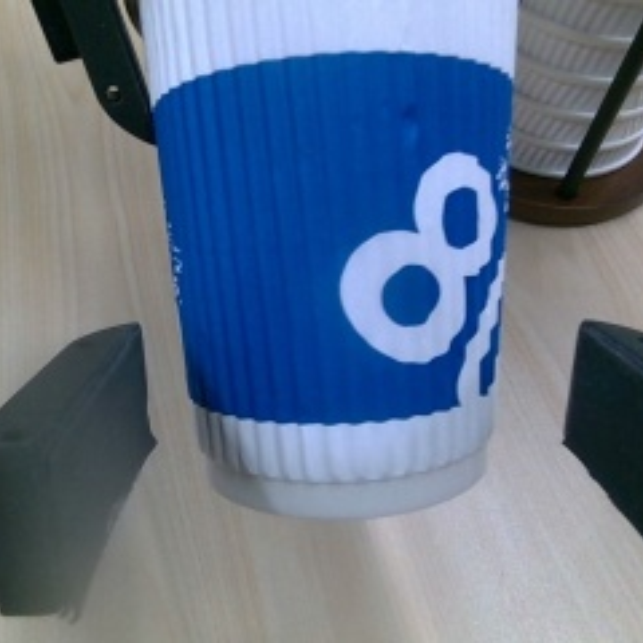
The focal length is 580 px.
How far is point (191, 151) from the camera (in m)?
0.089
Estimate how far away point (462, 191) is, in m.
0.086
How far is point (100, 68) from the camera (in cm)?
10.1
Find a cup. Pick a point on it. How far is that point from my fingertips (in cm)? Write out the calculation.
Where the fingertips would meet: at (352, 365), depth: about 11.2 cm
Cup: at (333, 103), depth: about 7.9 cm
Forward = object depth - fingertip depth = 7.9 - 11.2 = -3.3 cm
Right of the fingertips: about -0.5 cm
Down from the fingertips: about -3.8 cm
Distance = sqrt(forward^2 + right^2 + down^2) = sqrt((-3.3)^2 + (-0.5)^2 + (-3.8)^2) = 5.1 cm
